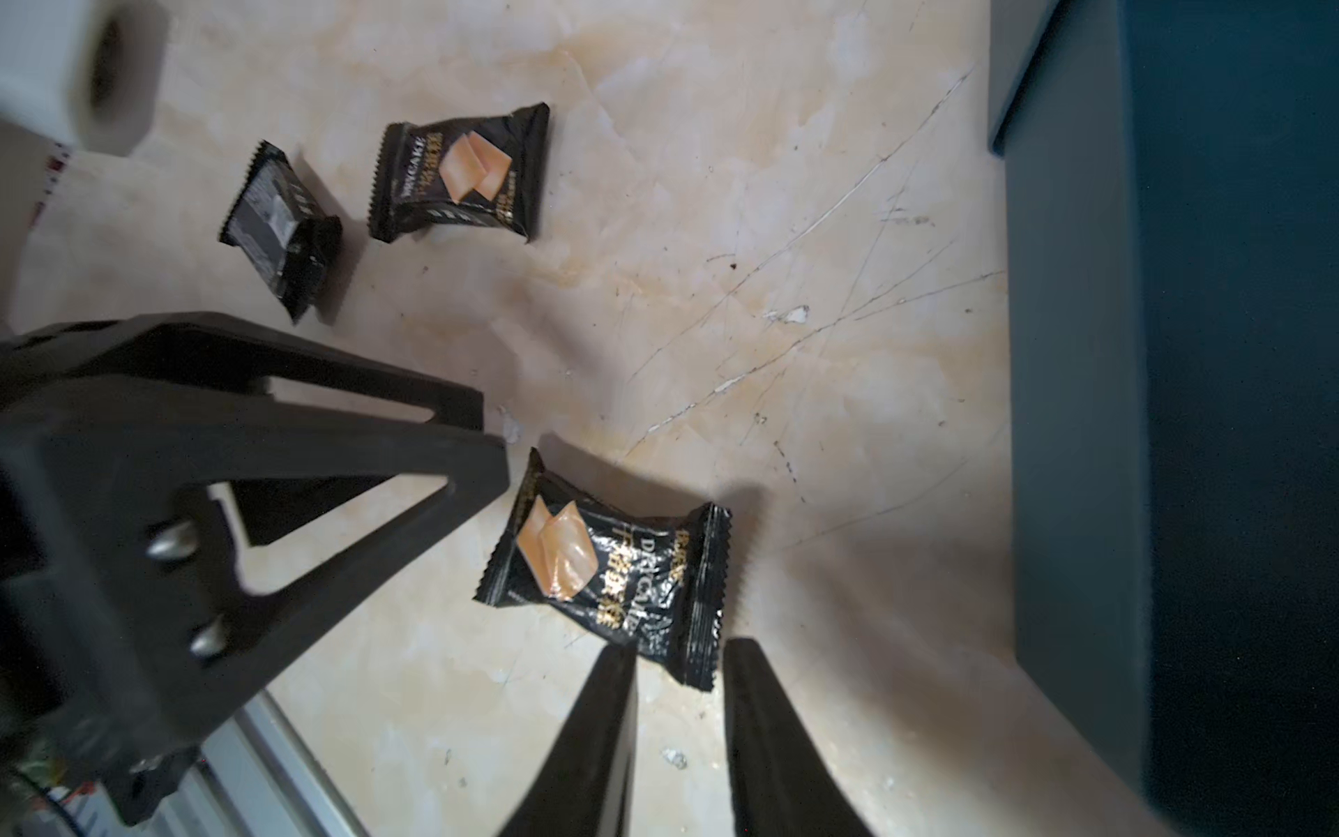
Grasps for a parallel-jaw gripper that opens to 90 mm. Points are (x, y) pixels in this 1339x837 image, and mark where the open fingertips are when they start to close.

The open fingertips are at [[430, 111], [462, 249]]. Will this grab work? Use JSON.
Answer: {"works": true}

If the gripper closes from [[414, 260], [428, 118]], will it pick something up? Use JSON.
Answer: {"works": true}

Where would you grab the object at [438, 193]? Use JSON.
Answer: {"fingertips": [[451, 251], [474, 113]]}

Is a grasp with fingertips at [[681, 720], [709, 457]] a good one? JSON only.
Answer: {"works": true}

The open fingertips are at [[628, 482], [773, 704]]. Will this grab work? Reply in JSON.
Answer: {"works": false, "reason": "slips"}

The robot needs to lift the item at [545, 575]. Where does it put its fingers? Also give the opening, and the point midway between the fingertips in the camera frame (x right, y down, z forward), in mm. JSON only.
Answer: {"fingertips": [[589, 653], [631, 472]], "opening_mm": 60, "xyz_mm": [-22, 48, 163]}

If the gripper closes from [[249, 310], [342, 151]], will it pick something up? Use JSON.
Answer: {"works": true}

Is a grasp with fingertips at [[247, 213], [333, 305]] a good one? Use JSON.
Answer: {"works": true}

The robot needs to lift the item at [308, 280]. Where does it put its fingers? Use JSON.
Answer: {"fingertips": [[262, 289], [332, 179]]}

